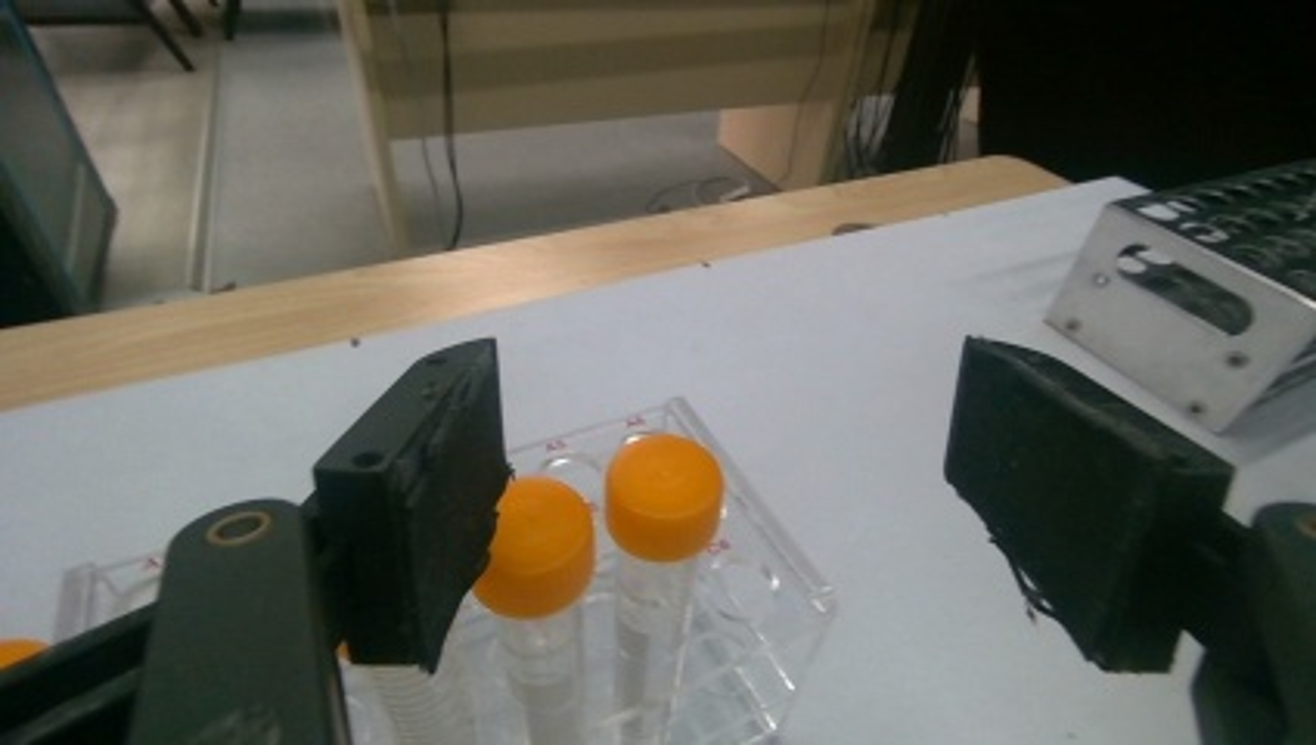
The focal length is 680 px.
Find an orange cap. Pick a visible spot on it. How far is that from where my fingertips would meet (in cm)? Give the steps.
Where the fingertips would meet: pixel (716, 384), depth ≈ 11.2 cm
Orange cap: pixel (665, 473), depth ≈ 11.6 cm
Forward = object depth - fingertip depth = 11.6 - 11.2 = 0.4 cm
Right of the fingertips ≈ -0.8 cm
Down from the fingertips ≈ 1.5 cm
Total distance = √(forward² + right² + down²) = √(0.4² + (-0.8)² + 1.5²) = 1.7 cm
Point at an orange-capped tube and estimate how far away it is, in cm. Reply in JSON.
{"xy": [532, 585], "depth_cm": 10.3}
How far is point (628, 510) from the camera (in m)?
0.11
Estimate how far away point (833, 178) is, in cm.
185.9
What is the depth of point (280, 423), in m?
0.28
